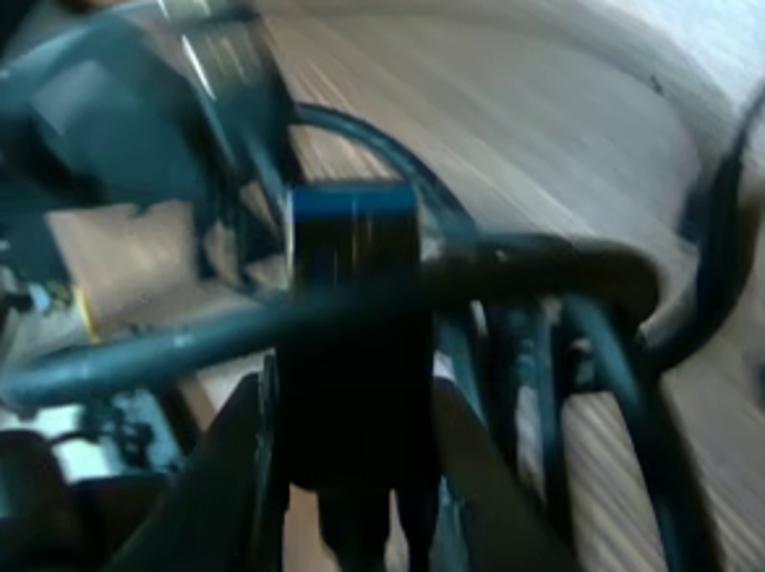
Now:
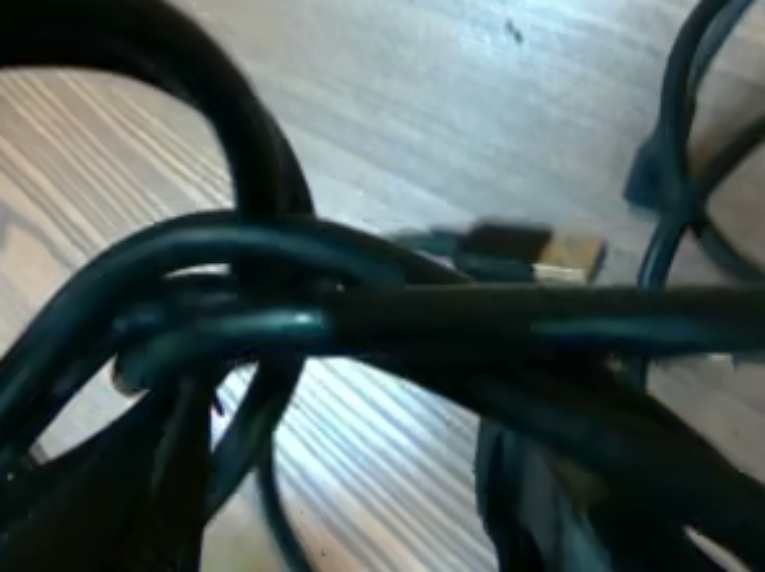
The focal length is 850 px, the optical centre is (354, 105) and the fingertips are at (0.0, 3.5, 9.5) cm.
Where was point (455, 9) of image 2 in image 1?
[613, 56]
